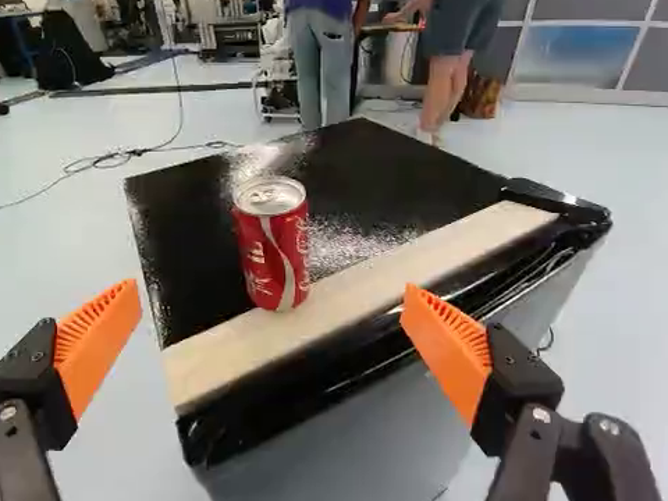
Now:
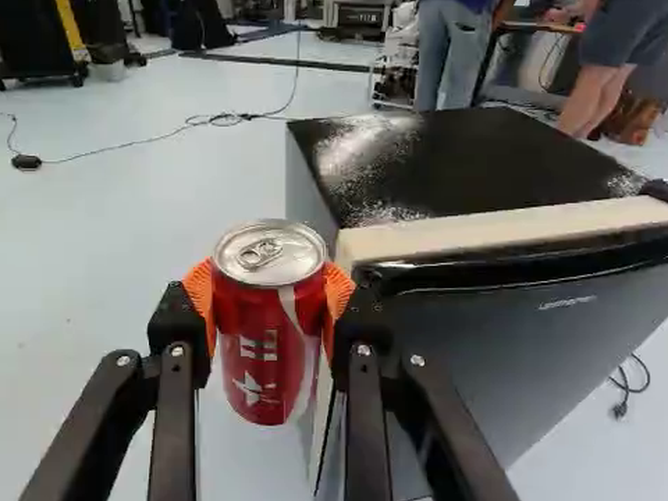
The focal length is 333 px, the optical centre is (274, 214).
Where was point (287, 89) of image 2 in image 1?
[176, 116]
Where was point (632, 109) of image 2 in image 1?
[479, 87]
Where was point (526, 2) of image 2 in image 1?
[376, 7]
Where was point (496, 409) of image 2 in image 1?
[423, 458]
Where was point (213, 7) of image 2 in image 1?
[80, 41]
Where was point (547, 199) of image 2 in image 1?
[413, 229]
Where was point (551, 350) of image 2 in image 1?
hidden
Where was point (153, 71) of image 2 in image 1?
[18, 119]
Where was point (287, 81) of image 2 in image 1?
[174, 107]
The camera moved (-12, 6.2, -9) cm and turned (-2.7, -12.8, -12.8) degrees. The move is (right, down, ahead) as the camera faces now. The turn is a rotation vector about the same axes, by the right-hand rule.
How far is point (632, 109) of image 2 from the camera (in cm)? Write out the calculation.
Match in image 1: (479, 87)
Lens distortion: too large to triangulate
Depth ≈ 233.5 cm
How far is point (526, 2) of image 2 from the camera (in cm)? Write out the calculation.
Match in image 1: (376, 7)
Lens distortion: small
Corrected for the turn = (376, 7) rotated by (2.7, 12.8, 12.8) degrees = (524, -1)
Disparity in y = -1 − 2 = -3 px, too small to triangulate
Depth ≈ 247.8 cm
